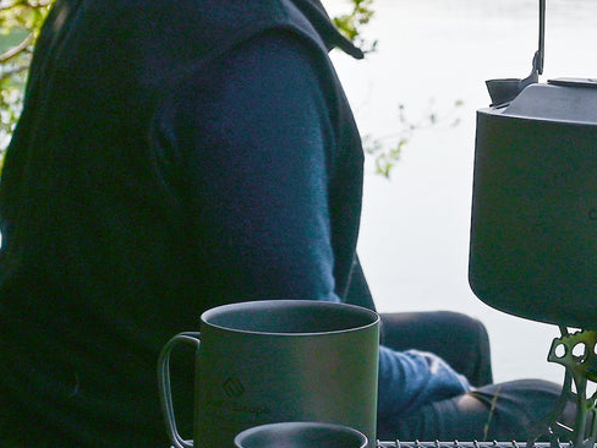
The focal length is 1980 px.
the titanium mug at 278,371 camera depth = 85.0cm
